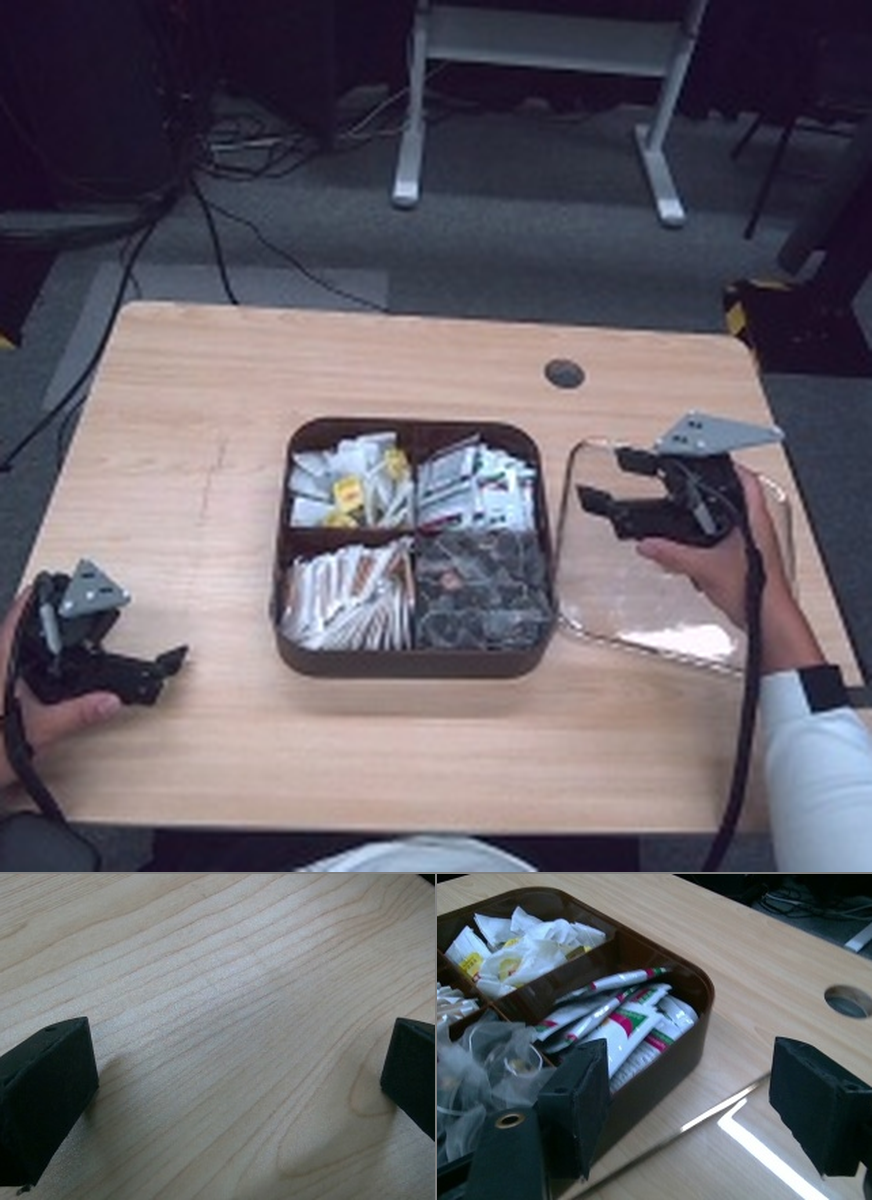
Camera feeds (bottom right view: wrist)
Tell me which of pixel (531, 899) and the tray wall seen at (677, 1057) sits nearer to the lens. That would be the tray wall seen at (677, 1057).
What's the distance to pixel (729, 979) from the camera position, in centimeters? Pixel (729, 979) sits about 31.4 cm away.
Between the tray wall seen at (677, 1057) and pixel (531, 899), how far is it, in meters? About 0.244 m apart.
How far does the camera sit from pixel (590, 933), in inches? I'd say 11.3 in.
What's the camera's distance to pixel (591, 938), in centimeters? 28.8 cm or so.
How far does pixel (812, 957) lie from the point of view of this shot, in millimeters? The depth is 339 mm.
